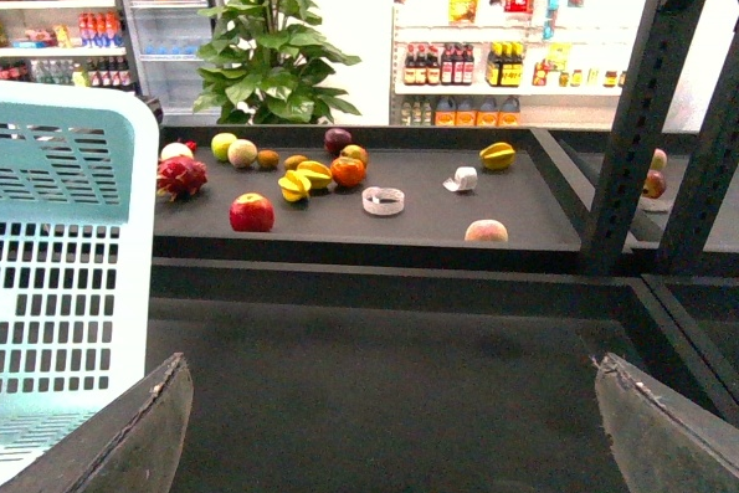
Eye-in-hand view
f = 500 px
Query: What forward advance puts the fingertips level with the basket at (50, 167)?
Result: Around 33.9 cm to go.
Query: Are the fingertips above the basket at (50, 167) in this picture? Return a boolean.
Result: False.
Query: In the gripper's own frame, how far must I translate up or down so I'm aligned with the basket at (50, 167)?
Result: Move the gripper 8.1 cm down.
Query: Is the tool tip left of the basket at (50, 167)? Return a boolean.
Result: False
